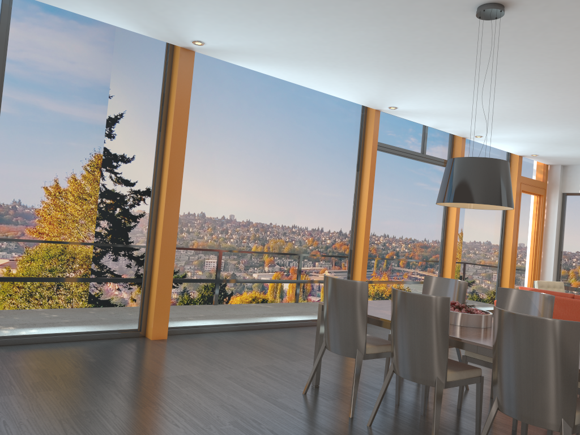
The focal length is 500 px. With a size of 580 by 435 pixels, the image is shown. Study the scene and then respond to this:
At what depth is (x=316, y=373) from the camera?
4.20 meters

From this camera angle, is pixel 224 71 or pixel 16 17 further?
pixel 224 71

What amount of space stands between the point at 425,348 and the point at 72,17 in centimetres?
442

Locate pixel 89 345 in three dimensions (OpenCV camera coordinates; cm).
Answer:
(-195, 128, 488)

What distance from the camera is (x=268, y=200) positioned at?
6430mm

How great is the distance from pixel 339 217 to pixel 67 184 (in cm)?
370

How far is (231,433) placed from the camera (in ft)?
10.3

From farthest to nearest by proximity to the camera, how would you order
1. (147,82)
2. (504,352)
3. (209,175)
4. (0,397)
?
1. (209,175)
2. (147,82)
3. (0,397)
4. (504,352)

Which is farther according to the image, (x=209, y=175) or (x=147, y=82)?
(x=209, y=175)

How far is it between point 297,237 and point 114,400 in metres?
3.62

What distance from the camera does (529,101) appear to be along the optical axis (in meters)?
6.24

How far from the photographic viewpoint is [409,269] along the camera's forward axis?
822 cm

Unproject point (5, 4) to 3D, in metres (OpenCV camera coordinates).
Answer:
(-2.56, -1.88, 4.52)

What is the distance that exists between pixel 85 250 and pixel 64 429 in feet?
7.79

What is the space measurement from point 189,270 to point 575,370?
414cm

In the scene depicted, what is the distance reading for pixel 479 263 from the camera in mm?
9491

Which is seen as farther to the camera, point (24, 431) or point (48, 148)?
point (48, 148)

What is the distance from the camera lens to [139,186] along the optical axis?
537cm

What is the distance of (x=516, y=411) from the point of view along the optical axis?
8.94ft

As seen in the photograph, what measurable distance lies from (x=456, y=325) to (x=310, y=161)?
12.0 ft

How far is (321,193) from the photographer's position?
698 cm

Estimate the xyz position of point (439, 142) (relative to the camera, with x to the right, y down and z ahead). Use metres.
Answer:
(2.56, -1.21, 8.60)

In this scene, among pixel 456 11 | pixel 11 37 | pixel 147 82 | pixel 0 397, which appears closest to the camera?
pixel 0 397
